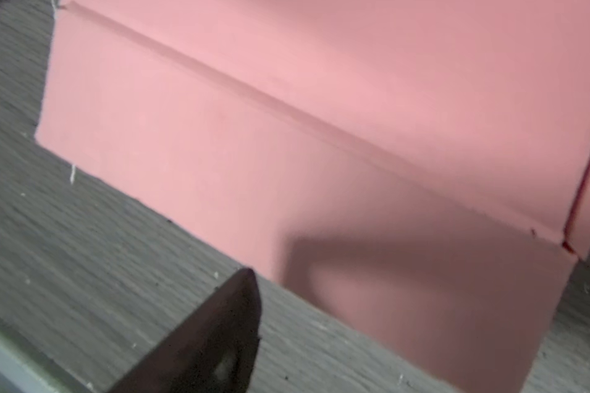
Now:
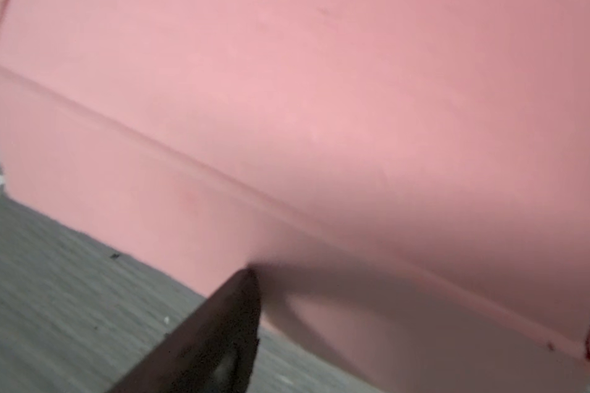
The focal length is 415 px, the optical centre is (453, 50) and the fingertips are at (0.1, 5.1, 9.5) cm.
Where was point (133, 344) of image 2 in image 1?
[189, 298]
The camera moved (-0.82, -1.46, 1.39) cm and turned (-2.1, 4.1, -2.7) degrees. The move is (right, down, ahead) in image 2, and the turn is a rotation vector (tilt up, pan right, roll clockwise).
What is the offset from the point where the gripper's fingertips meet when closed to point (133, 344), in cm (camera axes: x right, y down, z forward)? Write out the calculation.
Same point in image 1: (189, 298)
Lens distortion: small
With the camera's turn undone = (189, 298) rotated by (2.1, -4.1, 2.7) degrees = (140, 276)
Disparity in y = 276 − 344 = -68 px
Pixels from centre = 276 − 50 = 226 px
Depth = (focal length × move down − pixels from centre × move ahead) / disparity = (415 × (-1.46) − 226 × 1.39) / (-68) = (-605.9 − 314.14) / (-68) = -920.04 / (-68) = 13.5 cm
Right of the camera ≈ -10.4 cm
Down from the camera ≈ 8.9 cm
From the fingertips = (right, down, depth) − fingertips = (-10.4, 8.9, 13.5) − (0.1, 5.1, 9.5) = (-10.5, 3.8, 4.0) cm
Is that point where the fingertips would close? no
